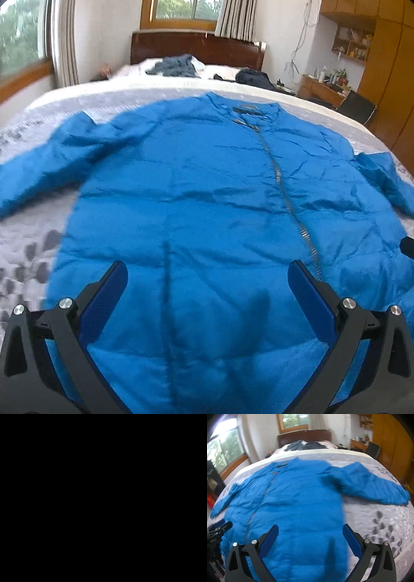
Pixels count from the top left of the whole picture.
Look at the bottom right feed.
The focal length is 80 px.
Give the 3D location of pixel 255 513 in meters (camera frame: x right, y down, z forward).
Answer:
(-0.156, 0.032, 0.185)

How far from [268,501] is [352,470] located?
0.913 feet

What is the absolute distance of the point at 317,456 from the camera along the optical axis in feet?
1.406

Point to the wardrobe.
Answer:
(393, 446)

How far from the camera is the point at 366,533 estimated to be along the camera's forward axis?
13.2cm

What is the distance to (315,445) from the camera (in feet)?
2.148

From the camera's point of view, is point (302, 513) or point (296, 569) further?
point (302, 513)

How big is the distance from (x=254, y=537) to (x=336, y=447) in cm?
259.0

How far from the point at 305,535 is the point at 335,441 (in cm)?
294.9

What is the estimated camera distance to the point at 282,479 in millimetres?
283

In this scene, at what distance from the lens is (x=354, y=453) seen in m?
0.475

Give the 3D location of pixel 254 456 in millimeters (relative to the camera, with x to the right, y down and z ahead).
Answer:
(-1463, -1214, 1441)

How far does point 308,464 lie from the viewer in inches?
12.67

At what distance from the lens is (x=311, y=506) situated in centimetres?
18.2

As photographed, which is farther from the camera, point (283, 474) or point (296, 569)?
point (283, 474)

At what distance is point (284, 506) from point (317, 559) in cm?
14.1

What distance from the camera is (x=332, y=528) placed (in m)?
0.142

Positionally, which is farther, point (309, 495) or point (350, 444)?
point (350, 444)
